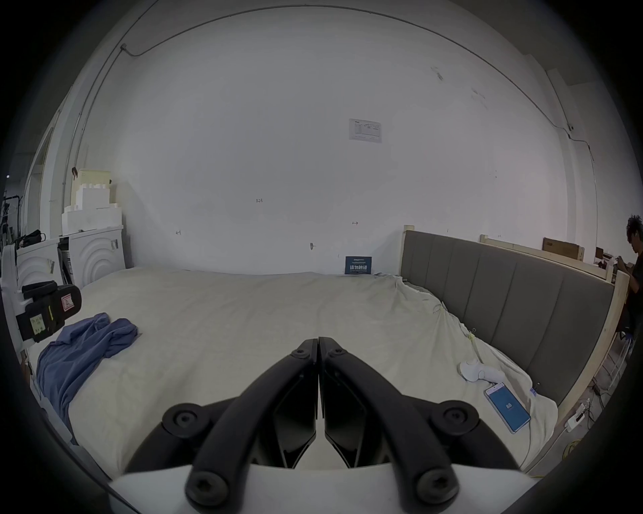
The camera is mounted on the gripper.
- From this vantage point, how far off is the point at column 440, row 183? Give it in millimetres.
- It's roughly 1151 mm from the lens.
- From this vantage point, how far off is the point at column 192, row 151? Give it in millimetres.
- It's roughly 1003 mm from the lens.
- From this vantage point, how far off is the point at column 175, row 193? Give it in millimetres.
- It's roughly 1057 mm from the lens.
- From this vantage point, how far off is the point at column 407, row 120? Give it in millimetres.
- It's roughly 1045 mm from the lens.
- From this vantage point, how far off is the point at column 235, row 310? Give it in millimetres.
- It's roughly 658 mm from the lens.
- From this vantage point, how far off is the point at column 385, row 396? Give it in millimetres.
- It's roughly 53 mm from the lens.
- Roughly how far is the point at column 407, row 120 from the point at column 385, row 396 in the actual scene? Give it in millimetres.
- Best guess: 1544 mm.
- What is the distance between the camera and the point at column 175, row 319? Give it in millimetres.
- Its depth is about 524 mm.
